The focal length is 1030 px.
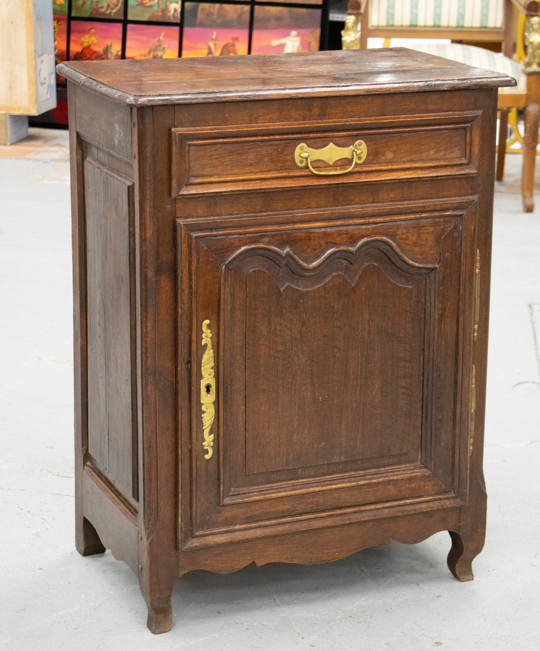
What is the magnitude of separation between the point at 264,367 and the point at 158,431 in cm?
23

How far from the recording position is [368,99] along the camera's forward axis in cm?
188

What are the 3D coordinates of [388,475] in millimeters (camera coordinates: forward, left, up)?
(2105, -240, -305)

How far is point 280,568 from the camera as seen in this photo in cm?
228

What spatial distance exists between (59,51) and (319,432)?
5.02 meters

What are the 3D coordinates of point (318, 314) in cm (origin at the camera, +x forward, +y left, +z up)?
(198, -9, 2)

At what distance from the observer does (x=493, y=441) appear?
112 inches

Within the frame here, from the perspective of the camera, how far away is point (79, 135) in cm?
206

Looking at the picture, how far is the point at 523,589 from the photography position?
7.22 ft

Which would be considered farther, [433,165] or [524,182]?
[524,182]

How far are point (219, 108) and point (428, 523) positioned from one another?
971 mm

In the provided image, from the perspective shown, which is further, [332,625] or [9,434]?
[9,434]

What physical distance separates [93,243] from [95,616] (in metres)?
0.75

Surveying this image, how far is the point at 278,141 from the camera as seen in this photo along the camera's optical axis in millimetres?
1845

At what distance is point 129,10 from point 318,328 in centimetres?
484

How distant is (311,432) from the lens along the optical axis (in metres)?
2.04

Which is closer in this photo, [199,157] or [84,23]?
[199,157]

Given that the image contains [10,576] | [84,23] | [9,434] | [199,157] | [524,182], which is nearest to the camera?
[199,157]

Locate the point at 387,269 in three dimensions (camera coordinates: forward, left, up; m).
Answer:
(2.00, -0.23, 0.11)

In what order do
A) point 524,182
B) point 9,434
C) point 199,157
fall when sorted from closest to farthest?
1. point 199,157
2. point 9,434
3. point 524,182

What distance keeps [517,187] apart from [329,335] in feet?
11.9

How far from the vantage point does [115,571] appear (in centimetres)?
225

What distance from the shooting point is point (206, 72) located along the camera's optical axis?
2.02 meters
